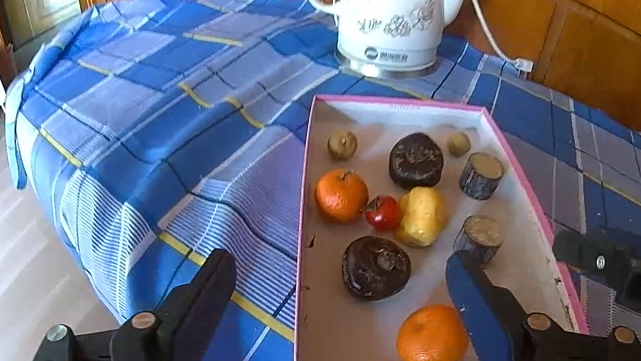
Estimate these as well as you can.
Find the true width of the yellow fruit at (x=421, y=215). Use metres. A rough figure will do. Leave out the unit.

0.03

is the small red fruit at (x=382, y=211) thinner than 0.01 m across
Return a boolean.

false

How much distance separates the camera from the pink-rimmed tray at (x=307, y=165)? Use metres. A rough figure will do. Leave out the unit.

0.26

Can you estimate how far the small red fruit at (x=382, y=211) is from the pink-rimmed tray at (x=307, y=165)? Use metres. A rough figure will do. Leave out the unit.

0.07

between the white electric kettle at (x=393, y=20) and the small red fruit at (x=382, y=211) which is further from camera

white electric kettle

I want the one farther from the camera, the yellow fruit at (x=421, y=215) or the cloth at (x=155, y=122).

cloth

